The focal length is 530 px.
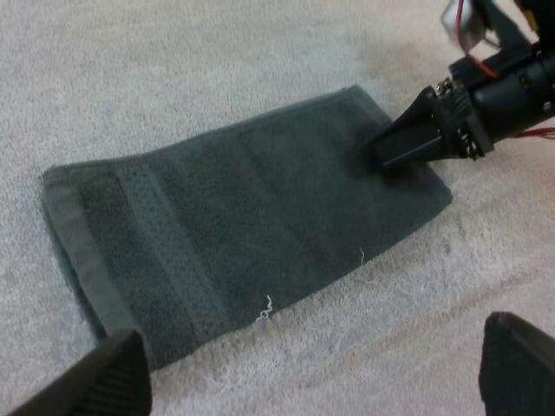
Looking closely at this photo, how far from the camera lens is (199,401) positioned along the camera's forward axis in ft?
1.004

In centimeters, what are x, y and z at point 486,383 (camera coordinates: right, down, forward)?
(3.6, 3.1, 9.8)

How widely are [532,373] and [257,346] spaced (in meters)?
0.264

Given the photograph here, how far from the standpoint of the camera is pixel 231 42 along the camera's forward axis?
422 millimetres

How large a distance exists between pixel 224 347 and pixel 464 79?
23.9 centimetres

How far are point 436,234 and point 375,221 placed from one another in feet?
0.196

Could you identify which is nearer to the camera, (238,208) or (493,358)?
(493,358)

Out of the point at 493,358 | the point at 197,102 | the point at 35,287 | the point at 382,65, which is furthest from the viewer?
the point at 382,65

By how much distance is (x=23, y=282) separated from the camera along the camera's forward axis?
29.5 cm

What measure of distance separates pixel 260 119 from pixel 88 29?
135 millimetres

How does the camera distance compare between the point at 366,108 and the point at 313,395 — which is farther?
the point at 366,108

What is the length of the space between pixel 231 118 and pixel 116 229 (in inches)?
4.83

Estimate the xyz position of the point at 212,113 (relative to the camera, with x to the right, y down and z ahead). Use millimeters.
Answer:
(-56, -77, 388)

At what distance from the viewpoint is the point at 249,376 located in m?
0.323

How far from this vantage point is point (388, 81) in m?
0.474

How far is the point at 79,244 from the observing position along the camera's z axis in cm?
31.3

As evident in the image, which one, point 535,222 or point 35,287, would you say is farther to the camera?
point 535,222

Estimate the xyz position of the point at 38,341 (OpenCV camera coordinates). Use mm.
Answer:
(-135, 67, 287)

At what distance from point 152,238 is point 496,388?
26.7 centimetres

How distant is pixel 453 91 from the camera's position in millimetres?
359

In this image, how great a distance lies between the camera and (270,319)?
343 millimetres

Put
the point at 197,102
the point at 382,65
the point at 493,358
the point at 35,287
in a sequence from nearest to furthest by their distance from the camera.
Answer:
the point at 493,358 → the point at 35,287 → the point at 197,102 → the point at 382,65

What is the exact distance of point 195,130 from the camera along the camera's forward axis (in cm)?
37.7
